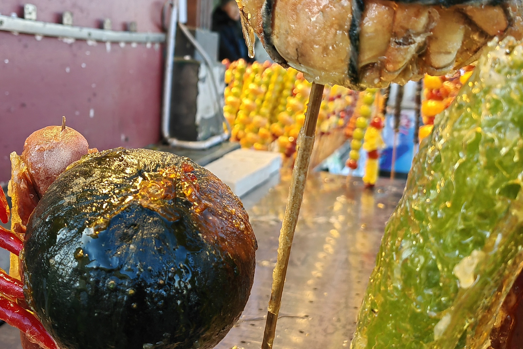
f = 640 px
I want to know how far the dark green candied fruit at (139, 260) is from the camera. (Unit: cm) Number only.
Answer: 26
